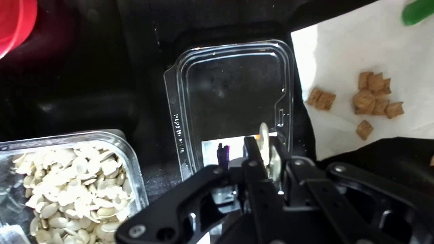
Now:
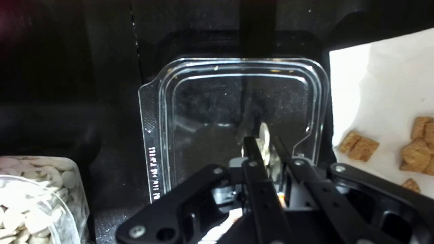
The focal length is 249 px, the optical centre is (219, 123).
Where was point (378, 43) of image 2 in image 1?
[324, 22]
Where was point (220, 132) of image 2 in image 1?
[222, 98]
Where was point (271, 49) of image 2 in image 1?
[250, 35]
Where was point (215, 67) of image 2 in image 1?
[213, 53]
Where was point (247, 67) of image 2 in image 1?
[235, 50]
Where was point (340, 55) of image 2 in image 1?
[298, 33]
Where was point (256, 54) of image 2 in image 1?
[240, 40]
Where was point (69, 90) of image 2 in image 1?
[115, 80]
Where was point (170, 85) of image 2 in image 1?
[184, 69]
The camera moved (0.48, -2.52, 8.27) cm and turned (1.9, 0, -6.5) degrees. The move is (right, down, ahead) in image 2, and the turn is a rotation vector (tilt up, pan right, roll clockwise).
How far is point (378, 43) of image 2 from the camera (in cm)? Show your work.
Match in image 1: (324, 22)
Lens distortion: small
Corrected for the turn = (324, 22) rotated by (-1.9, 0, 6.5) degrees = (333, 44)
Disparity in x = 333 − 378 = -45 px
Pixels from centre = 333 − 219 = 114 px
Depth = (focal length × move right − pixels from centre × move ahead) ÷ disparity = (249 × 0.48 − 114 × 8.27) ÷ (-45) = (119.52 − 942.78) ÷ (-45) = -823.26 ÷ (-45) = 18.3 cm
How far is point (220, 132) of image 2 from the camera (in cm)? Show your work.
Match in image 1: (222, 98)
Lens distortion: small
Corrected for the turn = (222, 98) rotated by (-1.9, 0, 6.5) degrees = (224, 107)
Disparity in y = 107 − 132 = -25 px
Pixels from centre = 107 − 123 = -16 px
Depth = (focal length × move down − pixels from centre × move ahead) ÷ disparity = (249 × (-2.52) − (-16) × 8.27) ÷ (-25) = (-627.48 − (-132.32)) ÷ (-25) = -495.16 ÷ (-25) = 19.8 cm
